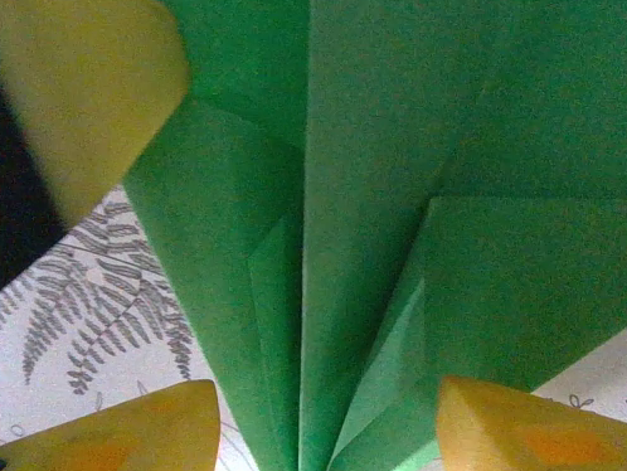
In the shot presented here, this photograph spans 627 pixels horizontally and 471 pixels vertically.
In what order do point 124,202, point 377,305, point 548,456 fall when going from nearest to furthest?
point 548,456 → point 377,305 → point 124,202

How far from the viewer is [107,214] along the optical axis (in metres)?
0.139

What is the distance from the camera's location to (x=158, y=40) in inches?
3.04

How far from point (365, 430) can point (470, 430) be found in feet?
0.105

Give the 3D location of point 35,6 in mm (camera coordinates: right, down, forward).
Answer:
(-33, -27, 57)

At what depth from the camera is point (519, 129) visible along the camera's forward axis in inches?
3.30

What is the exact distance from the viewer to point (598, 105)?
79 millimetres

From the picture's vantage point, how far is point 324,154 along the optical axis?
78 mm

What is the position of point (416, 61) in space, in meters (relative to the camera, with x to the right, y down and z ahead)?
(0.017, -0.028, 0.078)

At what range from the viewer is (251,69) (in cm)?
8.4

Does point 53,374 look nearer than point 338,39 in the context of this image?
No

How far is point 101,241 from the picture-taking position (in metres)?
0.143

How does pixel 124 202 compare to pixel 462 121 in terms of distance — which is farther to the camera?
pixel 124 202

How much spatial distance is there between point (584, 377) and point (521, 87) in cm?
6.1

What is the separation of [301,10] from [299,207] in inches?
1.34

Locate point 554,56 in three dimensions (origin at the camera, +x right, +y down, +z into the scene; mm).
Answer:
(40, -30, 79)

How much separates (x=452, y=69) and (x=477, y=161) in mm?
17

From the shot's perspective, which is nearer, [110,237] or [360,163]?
[360,163]

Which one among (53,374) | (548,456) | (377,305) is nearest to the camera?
(548,456)

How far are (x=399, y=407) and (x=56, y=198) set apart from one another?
0.245 feet

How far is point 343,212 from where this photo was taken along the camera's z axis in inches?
3.27

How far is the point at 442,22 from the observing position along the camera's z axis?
76 millimetres

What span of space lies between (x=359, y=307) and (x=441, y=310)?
0.015 meters
